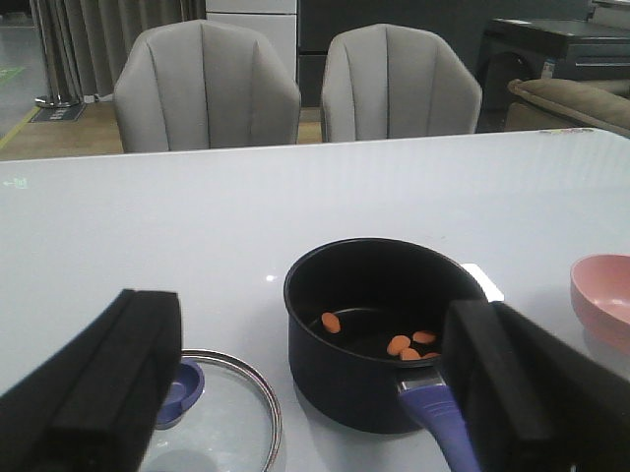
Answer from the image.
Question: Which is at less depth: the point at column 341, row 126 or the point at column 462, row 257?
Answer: The nearer one is the point at column 462, row 257.

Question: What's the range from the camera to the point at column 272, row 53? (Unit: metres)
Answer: 1.32m or so.

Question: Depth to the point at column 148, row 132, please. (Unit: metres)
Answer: That's 1.25m.

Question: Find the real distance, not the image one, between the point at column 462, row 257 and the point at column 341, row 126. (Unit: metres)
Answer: My estimate is 0.78m.

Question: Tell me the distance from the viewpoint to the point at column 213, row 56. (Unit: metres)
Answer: Looks like 1.32m.

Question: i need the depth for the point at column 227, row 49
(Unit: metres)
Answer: Looks like 1.31m.

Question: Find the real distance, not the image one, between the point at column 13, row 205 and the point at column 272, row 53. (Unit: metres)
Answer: roughly 0.81m

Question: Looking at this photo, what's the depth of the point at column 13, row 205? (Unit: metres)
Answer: 0.70m or so.

